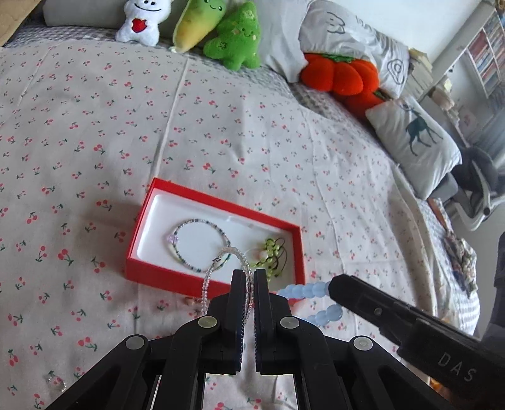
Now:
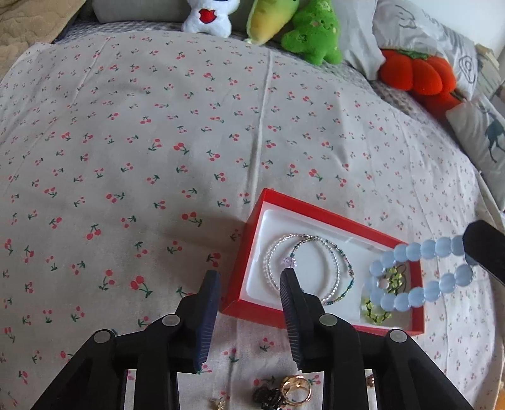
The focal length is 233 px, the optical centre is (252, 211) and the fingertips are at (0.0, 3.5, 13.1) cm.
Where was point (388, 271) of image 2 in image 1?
[268, 244]
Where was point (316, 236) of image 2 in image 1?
[198, 216]
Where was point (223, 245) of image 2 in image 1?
[128, 226]
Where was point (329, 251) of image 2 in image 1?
[211, 230]
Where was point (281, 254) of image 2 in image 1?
[167, 232]
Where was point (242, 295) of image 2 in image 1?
[133, 257]
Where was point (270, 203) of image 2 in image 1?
[159, 189]
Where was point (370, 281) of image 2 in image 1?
[248, 253]
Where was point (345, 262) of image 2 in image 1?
[224, 238]
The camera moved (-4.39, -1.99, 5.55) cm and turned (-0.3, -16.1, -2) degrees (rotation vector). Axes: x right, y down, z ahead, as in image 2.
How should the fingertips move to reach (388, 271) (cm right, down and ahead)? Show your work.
In image 1: (268, 244)
Lens distortion: too large to triangulate
Depth ~ 18.9 cm
Right of the camera ~ 12.9 cm
Down from the camera ~ 5.7 cm
From the fingertips = (right, down, depth) - fingertips = (12.9, 5.7, 18.9) - (0.0, 3.5, 13.1) = (12.9, 2.2, 5.8) cm
Between the fingers? no
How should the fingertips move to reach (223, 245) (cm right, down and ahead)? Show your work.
In image 1: (128, 226)
Lens distortion: large, but it has little effect on this depth
Corrected for the turn = (128, 226) rotated by (0.3, 16.1, 2) degrees = (202, 221)
Parallax in y = 221 - 245 = -24 px
Pixels from centre = 221 - 211 = 10 px
Depth = (focal length * move down - pixels from centre * move ahead) / parallax = (233 * (-1.99) - 10 * 5.55) / (-24) = (-463.67 - 55.5) / (-24) = -519.17 / (-24) = 21.6 cm
Right of the camera = (x - centre x) * depth / focal length = (223 - 252) * 21.6 / 233 = -2.7 cm
Down from the camera = (y - centre y) * depth / focal length = (245 - 211) * 21.6 / 233 = 3.2 cm
From the fingertips = (right, down, depth) - fingertips = (-2.7, 3.2, 21.6) - (0.0, 3.5, 13.1) = (-2.7, -0.3, 8.5) cm
Between the fingers? no
